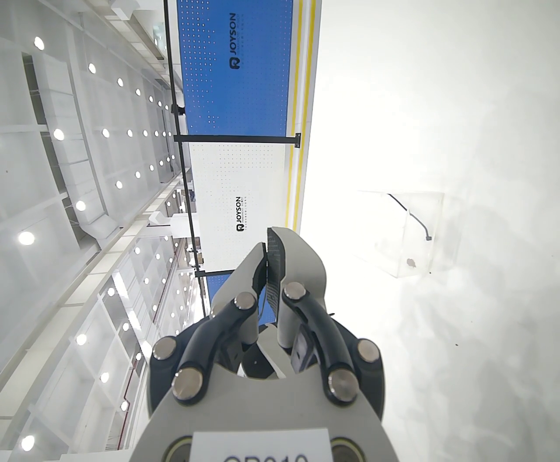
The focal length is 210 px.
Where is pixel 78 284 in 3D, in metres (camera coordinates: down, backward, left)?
(0.825, -3.507, 3.258)

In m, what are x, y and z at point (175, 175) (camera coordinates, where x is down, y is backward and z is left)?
(-2.196, -7.794, 3.559)

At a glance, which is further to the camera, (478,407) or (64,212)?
(64,212)

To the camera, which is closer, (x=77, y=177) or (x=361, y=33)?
(x=361, y=33)

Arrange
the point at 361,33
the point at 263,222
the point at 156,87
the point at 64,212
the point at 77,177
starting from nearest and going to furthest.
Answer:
the point at 361,33 < the point at 263,222 < the point at 64,212 < the point at 77,177 < the point at 156,87

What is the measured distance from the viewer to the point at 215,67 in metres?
1.613

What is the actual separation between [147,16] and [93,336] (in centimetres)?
748.8

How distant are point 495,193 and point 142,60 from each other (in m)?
9.035

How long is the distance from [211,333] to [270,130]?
6.745ft

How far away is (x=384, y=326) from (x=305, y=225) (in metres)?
0.343

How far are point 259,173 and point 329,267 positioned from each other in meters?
1.590

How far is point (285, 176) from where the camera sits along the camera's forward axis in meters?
2.001

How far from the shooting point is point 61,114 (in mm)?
3967

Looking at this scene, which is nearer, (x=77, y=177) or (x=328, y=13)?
(x=328, y=13)

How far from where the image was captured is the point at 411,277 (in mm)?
264

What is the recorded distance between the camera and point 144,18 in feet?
15.811

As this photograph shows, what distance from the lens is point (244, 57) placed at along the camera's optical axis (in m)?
1.630

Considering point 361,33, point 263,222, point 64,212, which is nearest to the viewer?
point 361,33

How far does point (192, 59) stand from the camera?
1.565 m

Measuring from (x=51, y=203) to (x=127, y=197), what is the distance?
2320 millimetres

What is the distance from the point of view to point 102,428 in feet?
10.844

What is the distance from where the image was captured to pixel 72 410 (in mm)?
2884

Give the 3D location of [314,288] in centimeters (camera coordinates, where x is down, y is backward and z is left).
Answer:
(2.7, -10.2, -2.1)
